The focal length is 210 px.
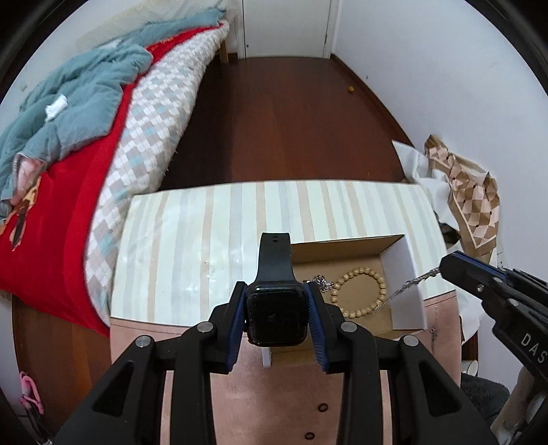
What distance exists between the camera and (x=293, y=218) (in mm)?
304

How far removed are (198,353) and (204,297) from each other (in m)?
0.208

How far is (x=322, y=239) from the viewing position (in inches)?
11.51

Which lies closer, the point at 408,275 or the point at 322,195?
the point at 408,275

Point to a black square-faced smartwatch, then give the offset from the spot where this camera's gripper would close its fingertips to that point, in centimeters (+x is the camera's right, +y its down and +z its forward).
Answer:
(276, 314), offset (0.1, 0.8, -2.7)

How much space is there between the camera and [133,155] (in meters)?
0.333

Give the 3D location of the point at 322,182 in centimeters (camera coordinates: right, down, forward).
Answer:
(7.7, -8.1, 33.2)

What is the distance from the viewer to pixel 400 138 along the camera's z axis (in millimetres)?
1025

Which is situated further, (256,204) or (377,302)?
(256,204)

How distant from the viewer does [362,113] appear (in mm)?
1146

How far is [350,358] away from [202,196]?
12.05 inches

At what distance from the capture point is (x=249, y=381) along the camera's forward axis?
8.35 inches

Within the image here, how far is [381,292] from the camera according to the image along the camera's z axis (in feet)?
0.840

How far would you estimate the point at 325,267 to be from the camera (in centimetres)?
27.4

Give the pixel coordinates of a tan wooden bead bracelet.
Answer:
(359,291)

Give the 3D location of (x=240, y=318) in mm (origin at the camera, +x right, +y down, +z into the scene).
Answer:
(-17, 41, 95)

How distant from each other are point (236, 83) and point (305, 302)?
1.665 meters

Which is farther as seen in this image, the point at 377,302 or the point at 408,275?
the point at 377,302

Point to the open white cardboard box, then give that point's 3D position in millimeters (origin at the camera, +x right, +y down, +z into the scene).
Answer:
(409, 293), at (162, 74, 209)

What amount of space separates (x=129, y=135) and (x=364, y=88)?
1.625 meters
